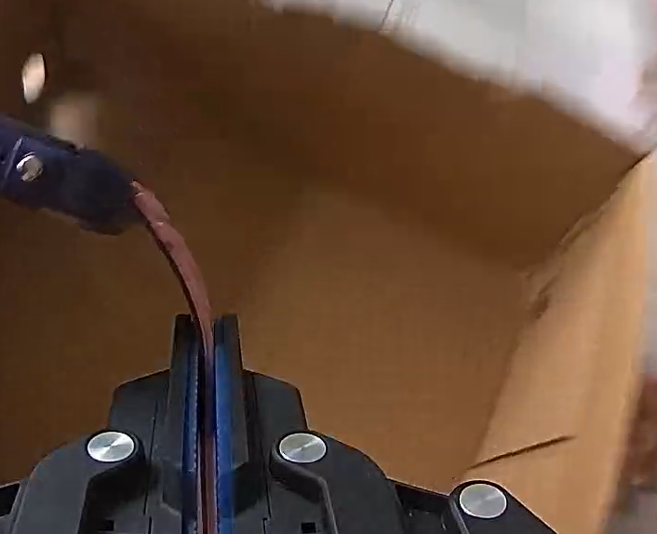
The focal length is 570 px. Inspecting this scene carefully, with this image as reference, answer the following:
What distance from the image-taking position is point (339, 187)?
9.86 inches

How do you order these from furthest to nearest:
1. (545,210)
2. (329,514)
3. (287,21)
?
1. (545,210)
2. (287,21)
3. (329,514)

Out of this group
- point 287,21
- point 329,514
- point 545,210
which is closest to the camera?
point 329,514

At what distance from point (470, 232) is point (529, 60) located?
0.116 meters

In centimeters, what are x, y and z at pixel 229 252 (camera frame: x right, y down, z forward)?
(-4.0, -0.6, 22.8)

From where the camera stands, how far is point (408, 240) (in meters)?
0.247

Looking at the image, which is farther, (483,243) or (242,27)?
(483,243)

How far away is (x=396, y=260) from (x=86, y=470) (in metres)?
0.184

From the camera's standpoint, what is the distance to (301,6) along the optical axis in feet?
0.635

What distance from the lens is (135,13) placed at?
0.724ft

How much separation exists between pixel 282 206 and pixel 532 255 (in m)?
0.114

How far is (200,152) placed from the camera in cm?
24.8

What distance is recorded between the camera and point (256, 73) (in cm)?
23.0

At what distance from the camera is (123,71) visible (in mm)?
249

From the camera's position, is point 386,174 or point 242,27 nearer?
point 242,27

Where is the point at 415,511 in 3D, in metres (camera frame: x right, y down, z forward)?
(0.014, 0.036, 0.078)

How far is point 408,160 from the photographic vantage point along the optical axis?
0.238 m

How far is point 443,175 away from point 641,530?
17.3cm

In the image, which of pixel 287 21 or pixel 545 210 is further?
pixel 545 210

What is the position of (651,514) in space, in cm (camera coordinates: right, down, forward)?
(13.6, 10.3, 19.1)

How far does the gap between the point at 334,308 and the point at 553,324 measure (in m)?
0.088

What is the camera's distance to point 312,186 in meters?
0.247

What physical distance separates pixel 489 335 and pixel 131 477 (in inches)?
7.23
